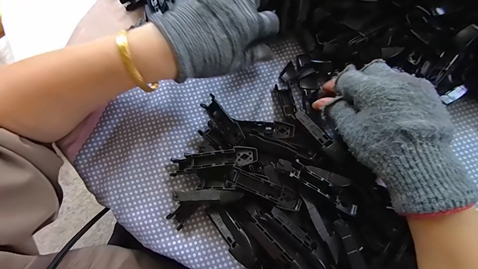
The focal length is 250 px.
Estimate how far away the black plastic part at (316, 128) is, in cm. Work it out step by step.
Opposite edges: (295, 113), (333, 149)
Actual span ≈ 5.2 cm
Span in pixels = √((333 − 295)² + (149 − 113)²) = 52 px
Depth = focal length × actual span / span in pixels = 250 × 5.2 / 52 = 25.0 cm
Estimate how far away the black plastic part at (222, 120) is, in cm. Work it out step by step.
Opposite edges: (204, 104), (239, 145)
Actual span ≈ 5.8 cm
Span in pixels = √((239 − 204)² + (145 − 104)²) = 54 px
Depth = focal length × actual span / span in pixels = 250 × 5.8 / 54 = 26.9 cm
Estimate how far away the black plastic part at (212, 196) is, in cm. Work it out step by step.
Opposite edges: (172, 195), (242, 196)
Actual span ≈ 6.4 cm
Span in pixels = √((242 − 172)² + (196 − 195)²) = 70 px
Depth = focal length × actual span / span in pixels = 250 × 6.4 / 70 = 22.9 cm
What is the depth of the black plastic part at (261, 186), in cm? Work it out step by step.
Opposite edges: (232, 171), (300, 206)
Actual span ≈ 6.7 cm
Span in pixels = √((300 − 232)² + (206 − 171)²) = 76 px
Depth = focal length × actual span / span in pixels = 250 × 6.7 / 76 = 22.0 cm
